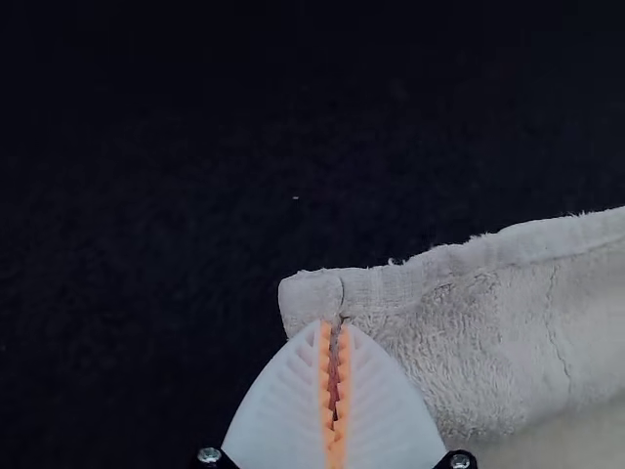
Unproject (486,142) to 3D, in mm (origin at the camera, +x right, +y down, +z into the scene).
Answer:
(90, -62, 315)

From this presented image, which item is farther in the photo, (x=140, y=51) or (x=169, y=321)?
(x=140, y=51)

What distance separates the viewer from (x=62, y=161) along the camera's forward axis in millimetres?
256

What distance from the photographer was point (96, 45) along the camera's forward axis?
0.29 metres

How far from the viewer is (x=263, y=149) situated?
0.28m

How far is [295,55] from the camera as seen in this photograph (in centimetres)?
31.4

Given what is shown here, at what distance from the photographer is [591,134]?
13.46 inches

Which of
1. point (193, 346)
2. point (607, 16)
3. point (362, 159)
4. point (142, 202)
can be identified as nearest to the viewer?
point (193, 346)

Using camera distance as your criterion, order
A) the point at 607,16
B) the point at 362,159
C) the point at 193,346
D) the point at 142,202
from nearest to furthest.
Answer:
1. the point at 193,346
2. the point at 142,202
3. the point at 362,159
4. the point at 607,16

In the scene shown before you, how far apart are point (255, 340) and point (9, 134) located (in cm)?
19.3

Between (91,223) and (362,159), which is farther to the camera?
(362,159)

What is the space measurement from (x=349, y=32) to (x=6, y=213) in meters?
0.24

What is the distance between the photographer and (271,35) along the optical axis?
31.7 cm

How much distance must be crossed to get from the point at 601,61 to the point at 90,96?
393 millimetres

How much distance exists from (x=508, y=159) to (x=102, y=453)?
0.918 feet

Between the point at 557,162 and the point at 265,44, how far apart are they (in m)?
0.20

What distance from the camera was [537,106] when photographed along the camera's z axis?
1.115ft

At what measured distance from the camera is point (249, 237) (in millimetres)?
261

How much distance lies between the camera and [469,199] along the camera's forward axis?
29.6 cm

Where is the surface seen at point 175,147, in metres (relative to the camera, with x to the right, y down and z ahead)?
(-0.089, -0.052, 0.273)

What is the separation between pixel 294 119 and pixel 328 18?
9.3cm

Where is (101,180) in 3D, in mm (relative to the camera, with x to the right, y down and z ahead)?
(-126, -34, 257)

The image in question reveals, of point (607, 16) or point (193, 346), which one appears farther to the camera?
point (607, 16)
